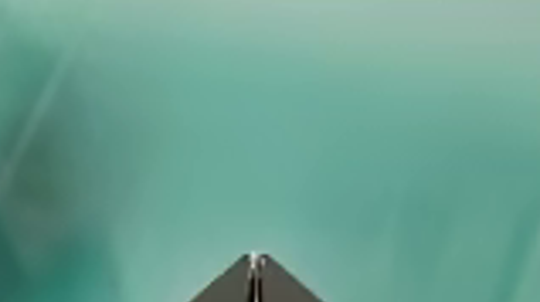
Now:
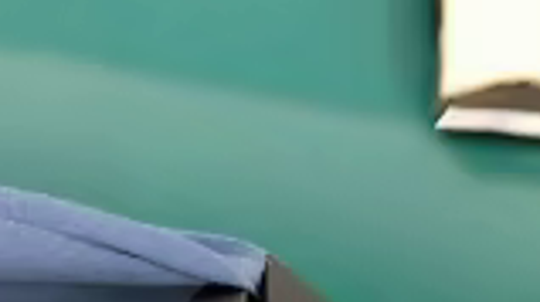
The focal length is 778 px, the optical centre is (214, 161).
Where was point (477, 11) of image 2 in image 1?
out of view
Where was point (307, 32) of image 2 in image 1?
out of view
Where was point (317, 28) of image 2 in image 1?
out of view
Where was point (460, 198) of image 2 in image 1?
out of view
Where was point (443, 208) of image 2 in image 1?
out of view
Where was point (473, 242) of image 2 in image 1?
out of view
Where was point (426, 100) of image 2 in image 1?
out of view
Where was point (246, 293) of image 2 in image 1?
on the gripper
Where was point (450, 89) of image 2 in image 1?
out of view
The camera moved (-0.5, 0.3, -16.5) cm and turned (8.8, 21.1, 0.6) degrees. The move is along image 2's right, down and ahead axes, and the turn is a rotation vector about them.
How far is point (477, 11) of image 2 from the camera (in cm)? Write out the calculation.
Same point in image 1: out of view, so can't triangulate
Estimated depth ≈ 72.7 cm
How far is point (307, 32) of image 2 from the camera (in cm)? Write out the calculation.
Same point in image 1: out of view, so can't triangulate
Estimated depth ≈ 80.7 cm
